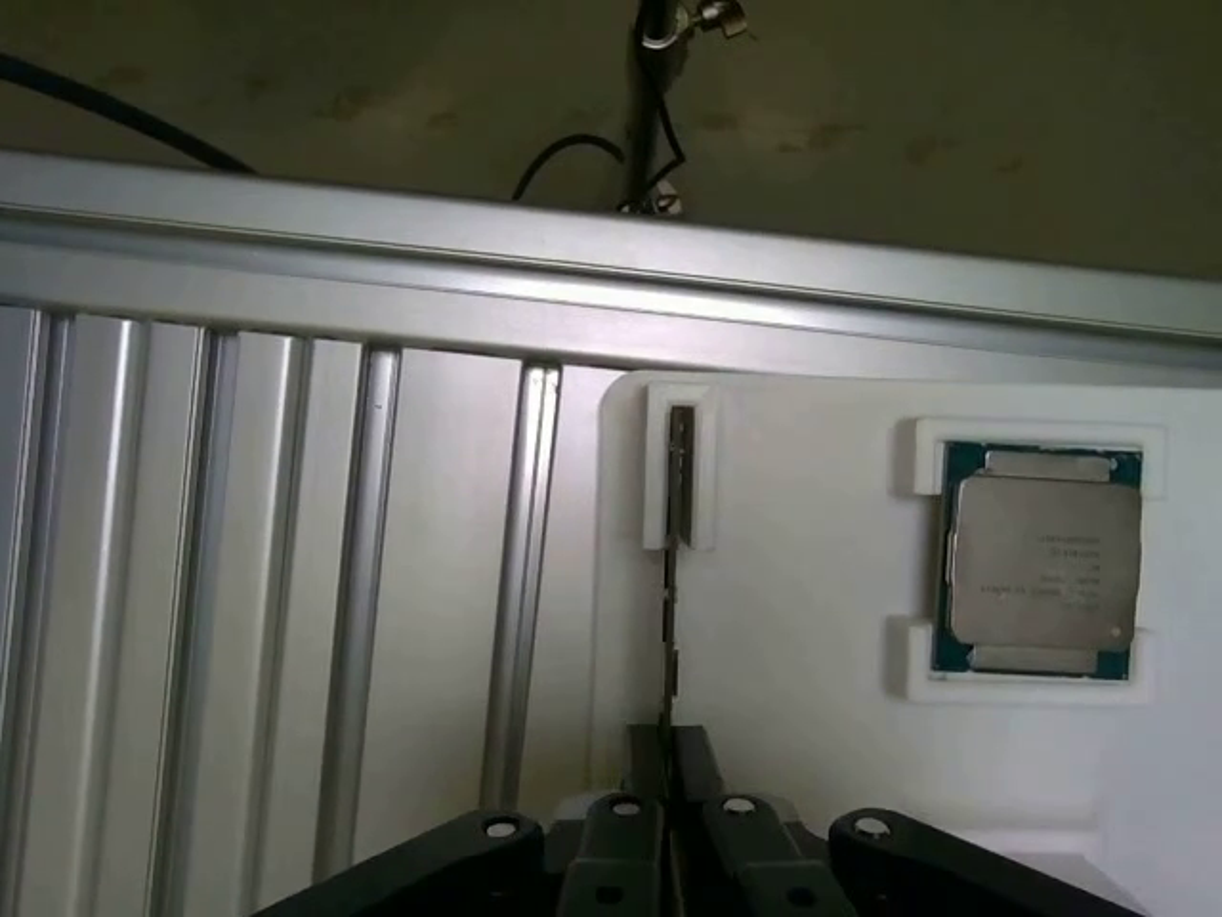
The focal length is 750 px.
> For an arm entering from the left edge of the camera's view, which of the small white rectangular bracket located at <663, 396> or the square silver processor located at <1045, 553> is first in line?
1. the square silver processor 2. the small white rectangular bracket
2
> Suppose a sheet of paper hides the photo's left half. Would most of the square silver processor located at <1045, 553> be hidden?
1. yes 2. no
2
> If a level laser beam moves downward across the image from its top, which of the small white rectangular bracket located at <663, 396> or the square silver processor located at <1045, 553> does it cross first?
1. the small white rectangular bracket 2. the square silver processor
1
